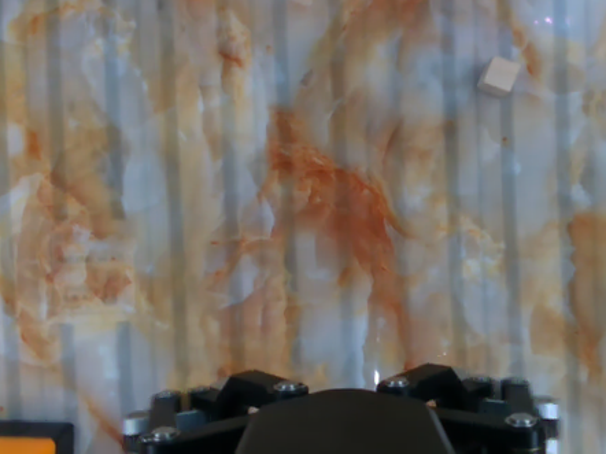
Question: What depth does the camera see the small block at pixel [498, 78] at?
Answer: 0.427 m

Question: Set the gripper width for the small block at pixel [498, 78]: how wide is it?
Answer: 0.023 m

